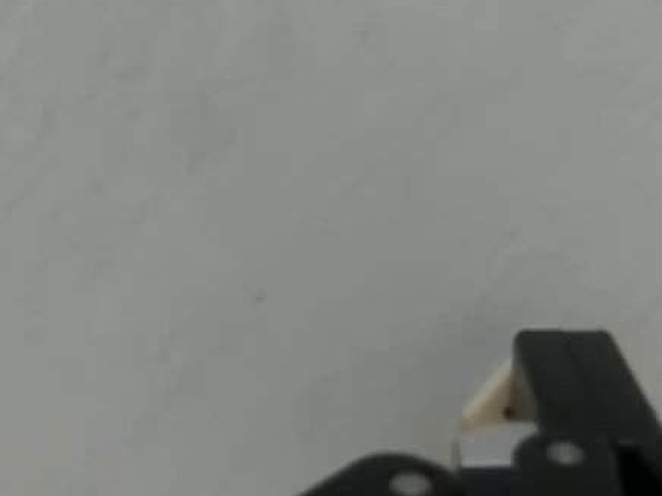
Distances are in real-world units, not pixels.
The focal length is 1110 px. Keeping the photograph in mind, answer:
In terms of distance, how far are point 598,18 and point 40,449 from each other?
0.11 meters

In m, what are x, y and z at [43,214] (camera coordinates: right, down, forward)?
(-0.043, -0.005, 0.167)

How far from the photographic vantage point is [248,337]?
0.17 meters

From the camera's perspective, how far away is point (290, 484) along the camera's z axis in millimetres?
175

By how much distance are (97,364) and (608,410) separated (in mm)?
77

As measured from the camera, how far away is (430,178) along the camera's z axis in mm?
170

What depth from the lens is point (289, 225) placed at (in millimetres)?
170

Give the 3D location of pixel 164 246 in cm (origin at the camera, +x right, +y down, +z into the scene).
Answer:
(-2.5, 0.0, 16.9)

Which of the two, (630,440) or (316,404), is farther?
(316,404)

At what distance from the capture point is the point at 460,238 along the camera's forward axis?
17.2 cm

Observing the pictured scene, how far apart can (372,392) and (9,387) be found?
55 millimetres

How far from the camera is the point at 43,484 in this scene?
172mm

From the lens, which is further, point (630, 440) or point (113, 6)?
point (113, 6)

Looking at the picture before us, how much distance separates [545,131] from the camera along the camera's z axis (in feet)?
0.56

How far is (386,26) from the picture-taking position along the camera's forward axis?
0.547 ft

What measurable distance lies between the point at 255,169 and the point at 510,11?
45mm

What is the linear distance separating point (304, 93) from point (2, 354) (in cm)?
6.0

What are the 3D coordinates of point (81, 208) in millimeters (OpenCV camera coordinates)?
(-37, -6, 167)

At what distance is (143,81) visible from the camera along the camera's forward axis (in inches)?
6.50

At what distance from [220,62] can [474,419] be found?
68 mm

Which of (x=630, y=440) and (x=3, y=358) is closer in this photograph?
(x=630, y=440)
